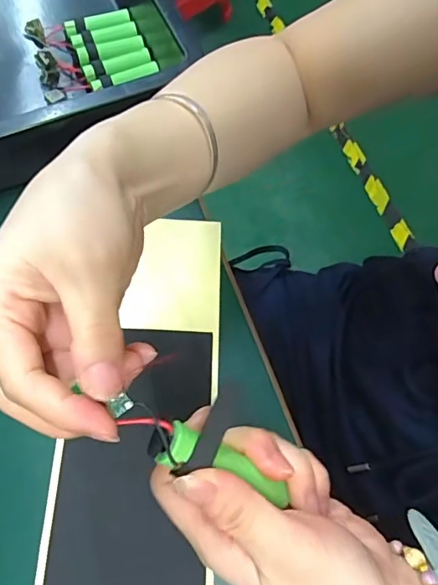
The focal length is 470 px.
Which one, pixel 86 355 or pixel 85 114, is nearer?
pixel 86 355

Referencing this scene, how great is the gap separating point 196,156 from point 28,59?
324mm

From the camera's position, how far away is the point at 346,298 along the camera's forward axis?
0.516 meters

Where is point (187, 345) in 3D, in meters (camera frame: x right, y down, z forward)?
(-0.027, 0.042, 0.352)

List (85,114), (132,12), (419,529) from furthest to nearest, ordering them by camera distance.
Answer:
(132,12) > (85,114) > (419,529)

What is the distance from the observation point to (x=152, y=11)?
1.590 ft

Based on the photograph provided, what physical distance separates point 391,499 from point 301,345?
16.1 centimetres

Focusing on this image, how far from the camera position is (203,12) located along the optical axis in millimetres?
1462

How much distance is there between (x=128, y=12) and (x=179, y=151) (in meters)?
0.321

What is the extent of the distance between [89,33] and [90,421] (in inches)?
16.92

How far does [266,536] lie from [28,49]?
49.4 cm

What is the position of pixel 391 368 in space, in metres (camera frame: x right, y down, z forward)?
(0.133, 0.063, 0.392)

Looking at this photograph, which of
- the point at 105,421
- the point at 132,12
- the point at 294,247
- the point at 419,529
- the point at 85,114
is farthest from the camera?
the point at 294,247

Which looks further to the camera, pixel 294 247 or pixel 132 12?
pixel 294 247

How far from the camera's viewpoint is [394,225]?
1.325 m

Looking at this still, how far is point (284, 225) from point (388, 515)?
0.894 metres

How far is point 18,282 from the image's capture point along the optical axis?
0.550 ft

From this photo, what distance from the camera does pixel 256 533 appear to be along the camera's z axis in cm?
17.7

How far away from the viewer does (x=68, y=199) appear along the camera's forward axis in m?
0.174

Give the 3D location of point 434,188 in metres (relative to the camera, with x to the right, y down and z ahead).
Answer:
(0.546, -0.263, 1.323)

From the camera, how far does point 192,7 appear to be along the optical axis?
144.6cm

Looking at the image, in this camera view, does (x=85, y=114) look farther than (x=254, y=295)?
No

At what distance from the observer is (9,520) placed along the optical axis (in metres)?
0.294
